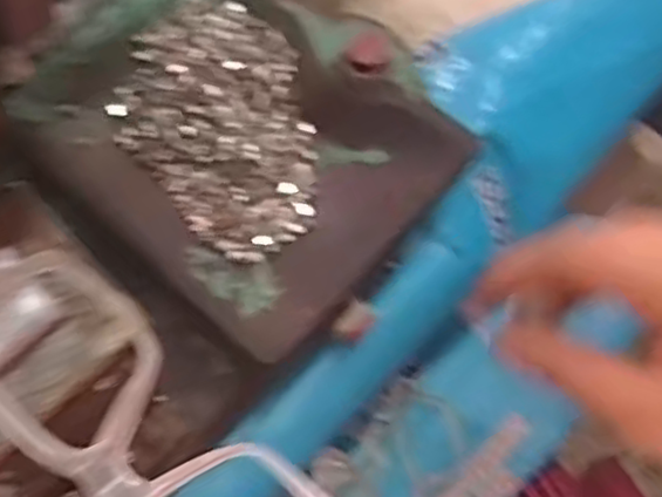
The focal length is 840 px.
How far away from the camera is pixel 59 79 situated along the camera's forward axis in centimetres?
39.5

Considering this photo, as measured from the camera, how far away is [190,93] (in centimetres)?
40.3

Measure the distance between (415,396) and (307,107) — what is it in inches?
8.36

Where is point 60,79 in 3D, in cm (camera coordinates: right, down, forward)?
(-13.4, -8.4, 39.6)

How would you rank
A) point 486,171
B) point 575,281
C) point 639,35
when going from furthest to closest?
point 639,35 → point 486,171 → point 575,281

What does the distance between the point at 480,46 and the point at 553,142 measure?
2.67 inches

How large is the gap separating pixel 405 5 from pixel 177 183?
0.705 ft

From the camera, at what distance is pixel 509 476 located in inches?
21.37

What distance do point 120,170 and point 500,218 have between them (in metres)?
0.214

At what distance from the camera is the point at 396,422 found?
53.3 cm

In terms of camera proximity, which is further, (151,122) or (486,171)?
(486,171)

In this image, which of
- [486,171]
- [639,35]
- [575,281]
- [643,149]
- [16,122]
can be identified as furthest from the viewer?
[643,149]

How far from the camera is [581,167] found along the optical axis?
1.700ft

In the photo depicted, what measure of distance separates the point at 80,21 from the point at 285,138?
4.58 inches

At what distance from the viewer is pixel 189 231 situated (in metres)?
0.376

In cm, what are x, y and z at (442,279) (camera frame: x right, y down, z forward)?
(5.5, 1.7, 47.0)

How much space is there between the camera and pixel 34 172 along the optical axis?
376 mm

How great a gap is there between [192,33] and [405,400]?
26.2 cm

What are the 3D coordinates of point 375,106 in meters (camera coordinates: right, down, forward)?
(0.017, -0.067, 0.411)

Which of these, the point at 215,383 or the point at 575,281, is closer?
the point at 575,281

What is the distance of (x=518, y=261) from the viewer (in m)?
0.348

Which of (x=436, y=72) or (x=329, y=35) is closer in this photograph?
(x=329, y=35)

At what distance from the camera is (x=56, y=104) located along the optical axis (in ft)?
1.281
